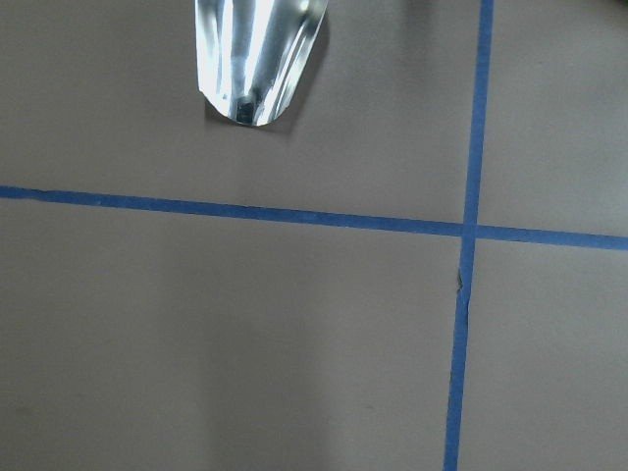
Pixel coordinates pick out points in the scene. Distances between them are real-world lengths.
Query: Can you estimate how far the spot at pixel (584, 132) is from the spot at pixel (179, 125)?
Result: approx 308 millimeters
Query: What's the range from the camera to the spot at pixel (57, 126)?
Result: It's about 361 millimeters away.
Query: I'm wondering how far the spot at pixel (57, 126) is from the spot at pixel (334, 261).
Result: I'd say 245 millimeters.
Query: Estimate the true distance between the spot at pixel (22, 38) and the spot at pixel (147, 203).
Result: About 172 millimeters, straight-line.
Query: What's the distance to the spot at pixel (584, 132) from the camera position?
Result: Its depth is about 337 millimeters.
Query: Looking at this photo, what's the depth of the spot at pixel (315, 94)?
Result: It's roughly 350 millimeters from the lens.
